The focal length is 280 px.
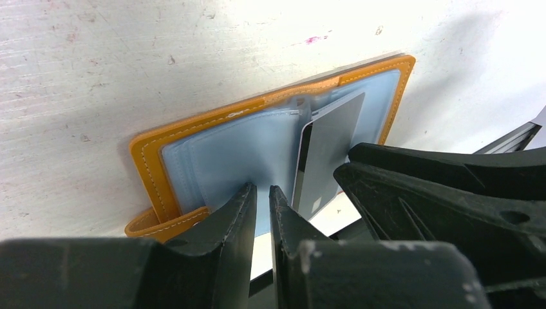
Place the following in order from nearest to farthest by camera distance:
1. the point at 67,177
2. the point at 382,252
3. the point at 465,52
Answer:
1. the point at 382,252
2. the point at 67,177
3. the point at 465,52

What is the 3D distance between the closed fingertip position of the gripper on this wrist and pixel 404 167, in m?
0.087

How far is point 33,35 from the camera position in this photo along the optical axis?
73 mm

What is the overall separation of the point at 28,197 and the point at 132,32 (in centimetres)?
6.9

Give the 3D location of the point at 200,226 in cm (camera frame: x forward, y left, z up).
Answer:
(8.8, 2.2, -2.2)

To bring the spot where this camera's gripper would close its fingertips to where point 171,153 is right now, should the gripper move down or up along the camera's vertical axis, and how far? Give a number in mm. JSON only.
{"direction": "up", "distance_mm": 19}

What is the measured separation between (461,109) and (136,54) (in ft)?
0.949

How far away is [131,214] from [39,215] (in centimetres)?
3.3

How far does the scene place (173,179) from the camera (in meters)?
0.122

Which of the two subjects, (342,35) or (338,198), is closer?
(342,35)

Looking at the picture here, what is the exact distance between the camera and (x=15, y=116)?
0.081 meters

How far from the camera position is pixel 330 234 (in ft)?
0.892

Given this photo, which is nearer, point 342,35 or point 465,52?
point 342,35

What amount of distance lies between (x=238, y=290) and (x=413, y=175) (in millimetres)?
124

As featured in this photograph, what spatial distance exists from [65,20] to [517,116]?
535 millimetres

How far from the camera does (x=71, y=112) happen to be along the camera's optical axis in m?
0.088

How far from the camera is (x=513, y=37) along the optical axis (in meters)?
0.235

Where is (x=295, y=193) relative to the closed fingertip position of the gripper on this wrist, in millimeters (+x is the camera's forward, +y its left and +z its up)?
(32, -21, -6)

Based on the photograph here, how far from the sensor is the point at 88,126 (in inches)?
3.68

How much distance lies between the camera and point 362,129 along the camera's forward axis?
18.5cm

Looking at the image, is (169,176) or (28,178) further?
(169,176)

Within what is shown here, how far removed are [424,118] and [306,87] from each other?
0.149 meters

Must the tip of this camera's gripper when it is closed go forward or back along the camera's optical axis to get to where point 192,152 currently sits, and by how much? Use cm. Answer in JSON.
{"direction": "back", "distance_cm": 3.0}

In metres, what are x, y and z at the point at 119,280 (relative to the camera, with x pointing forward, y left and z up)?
(0.030, 0.017, -0.013)

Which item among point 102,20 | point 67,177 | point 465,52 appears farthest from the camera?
point 465,52

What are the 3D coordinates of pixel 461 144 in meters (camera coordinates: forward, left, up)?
(0.337, -0.233, 0.017)

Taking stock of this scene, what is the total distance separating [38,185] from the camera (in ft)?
0.314
